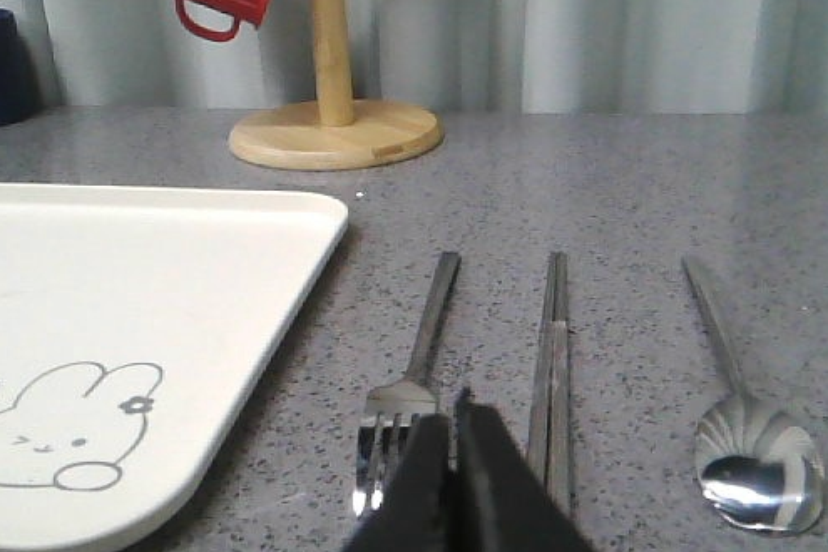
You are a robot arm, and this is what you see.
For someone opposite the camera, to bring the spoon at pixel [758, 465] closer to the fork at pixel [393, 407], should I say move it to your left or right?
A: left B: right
B
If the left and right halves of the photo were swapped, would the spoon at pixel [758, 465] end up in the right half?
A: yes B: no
B
